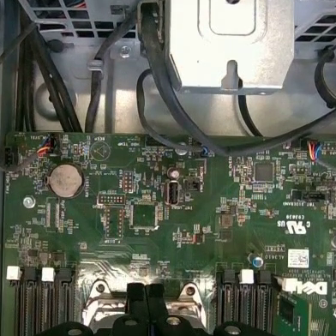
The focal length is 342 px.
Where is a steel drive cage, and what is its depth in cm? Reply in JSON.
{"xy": [231, 21], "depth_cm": 13.1}
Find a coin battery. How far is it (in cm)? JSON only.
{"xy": [66, 180], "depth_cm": 20.7}
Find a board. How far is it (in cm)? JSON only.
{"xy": [197, 215], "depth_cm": 21.0}
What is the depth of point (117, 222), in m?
0.21
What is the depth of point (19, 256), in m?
0.21
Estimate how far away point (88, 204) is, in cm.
21.2
